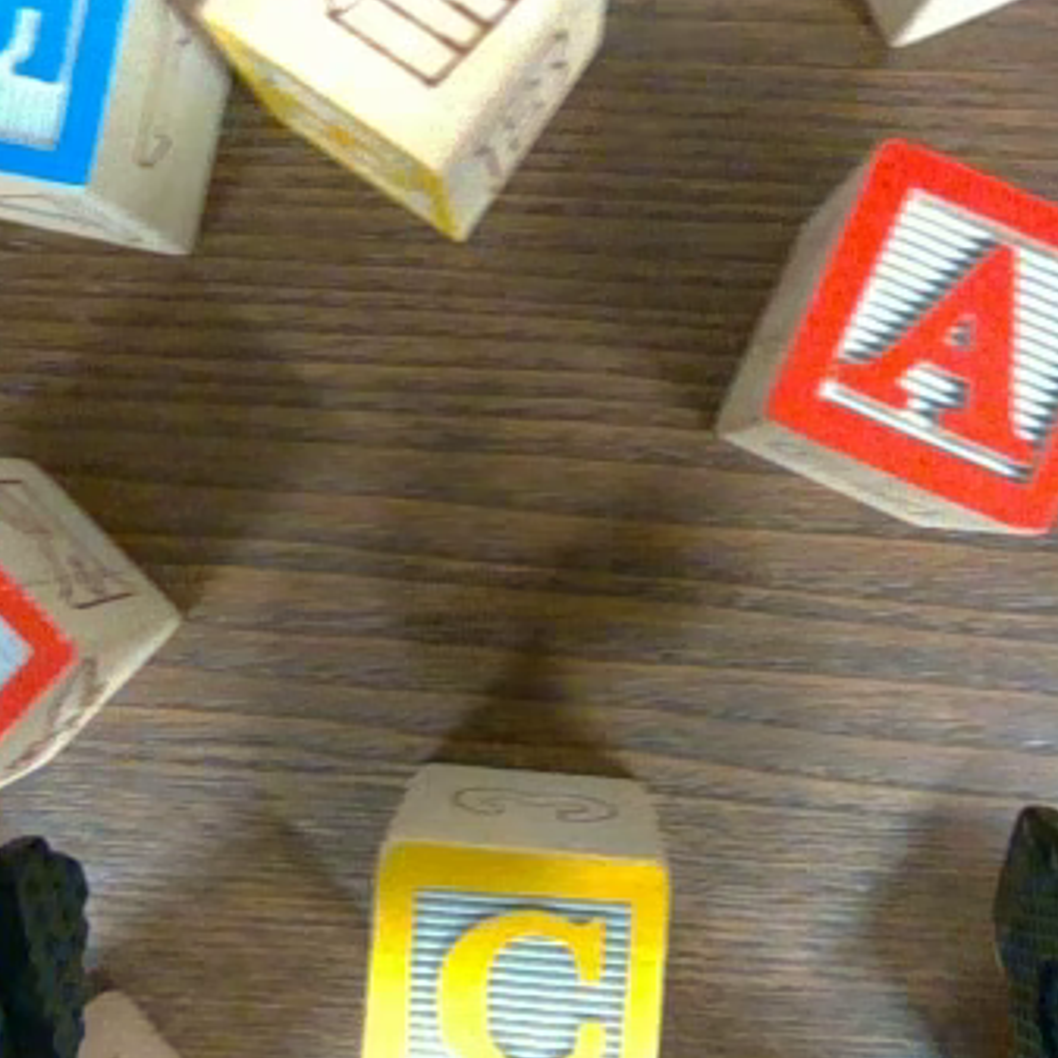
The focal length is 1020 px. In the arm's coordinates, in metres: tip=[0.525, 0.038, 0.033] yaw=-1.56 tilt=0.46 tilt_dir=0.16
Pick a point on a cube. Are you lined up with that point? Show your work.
Cube: at (522, 890)
Spot straight below the gripper: (501, 866)
Offset right in the picture ≈ 0.002 m
Offset up in the picture ≈ -0.002 m
Picture right, in the arm's axes = (cos(yaw), sin(yaw)) = (cos(-1.56), sin(-1.56)) = (0.011, -1.000)
Picture up, in the arm's axes = (-sin(yaw), cos(yaw)) = (1.000, 0.011)
Move = offset right × picture right + offset up × picture up = 0.002 × (0.011, -1.000) + (-0.002) × (1.000, 0.011) = (-0.002, -0.002) m
Target = tip + move = (0.525, 0.038) + (-0.002, -0.002) = (0.523, 0.036) m
Distance to move = √((-0.002)² + (-0.002)²) = 0.003 m
Lined up (within 0.02 m)? 0.003 < 0.02, so yes
